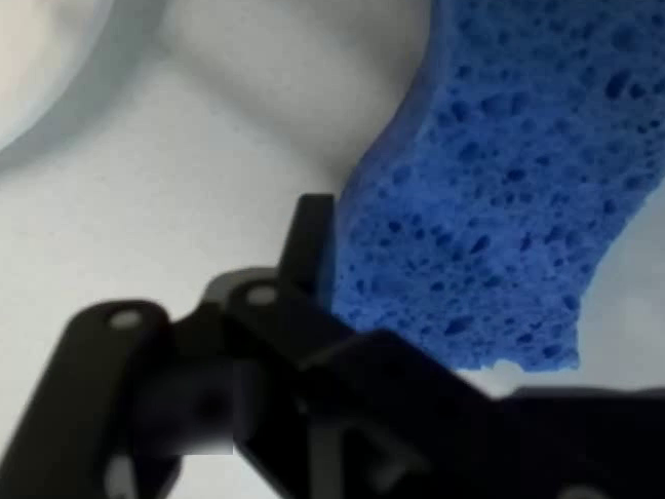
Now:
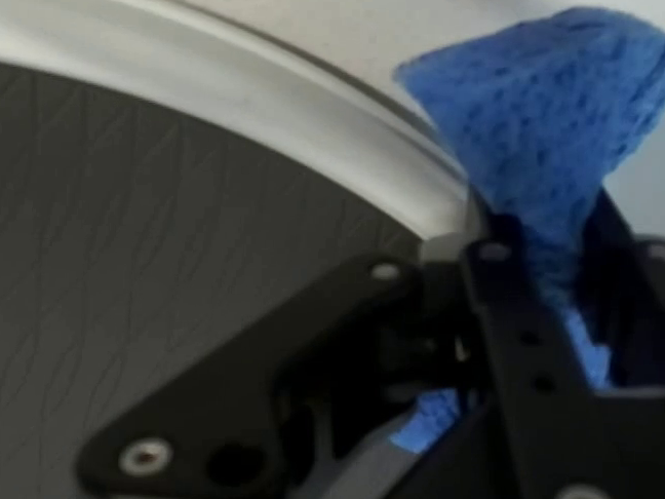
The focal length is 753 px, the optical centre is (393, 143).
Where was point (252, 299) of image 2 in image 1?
out of view
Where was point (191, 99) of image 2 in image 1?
out of view
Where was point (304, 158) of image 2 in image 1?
out of view
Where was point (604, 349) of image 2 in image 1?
on the gripper
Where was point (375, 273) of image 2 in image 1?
on the gripper
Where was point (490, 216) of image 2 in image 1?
on the gripper
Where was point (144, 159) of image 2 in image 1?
out of view
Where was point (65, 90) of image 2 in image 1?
out of view
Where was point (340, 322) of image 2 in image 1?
on the gripper
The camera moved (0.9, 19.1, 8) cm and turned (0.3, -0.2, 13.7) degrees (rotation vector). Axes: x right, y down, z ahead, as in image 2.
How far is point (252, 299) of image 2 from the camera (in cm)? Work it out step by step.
In image 1: out of view, so can't triangulate
Depth by eye ≈ 19.1 cm
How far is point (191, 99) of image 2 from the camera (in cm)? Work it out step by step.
In image 1: out of view, so can't triangulate
Depth by eye ≈ 16.1 cm
